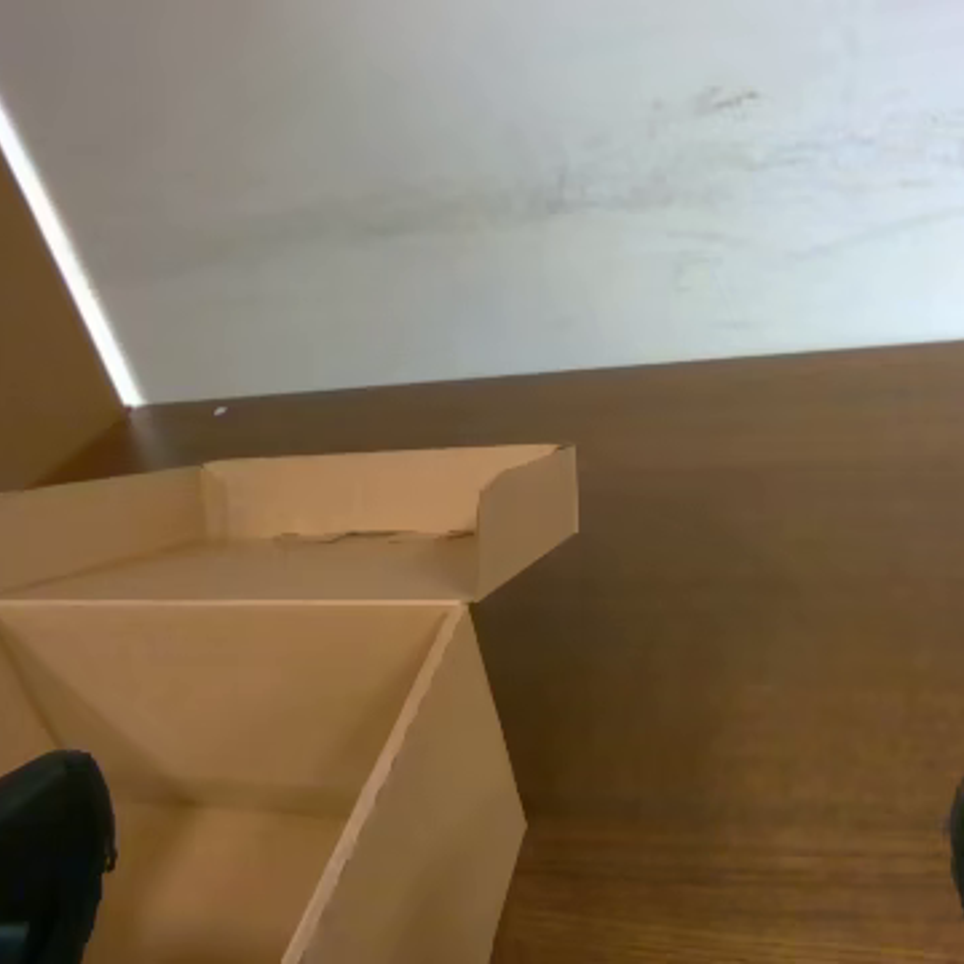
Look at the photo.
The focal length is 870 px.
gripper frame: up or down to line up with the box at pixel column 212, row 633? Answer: down
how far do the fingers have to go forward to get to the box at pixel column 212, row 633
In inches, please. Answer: 6.7 inches
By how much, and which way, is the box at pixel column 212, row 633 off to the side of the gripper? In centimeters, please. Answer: left: 11.1 centimeters
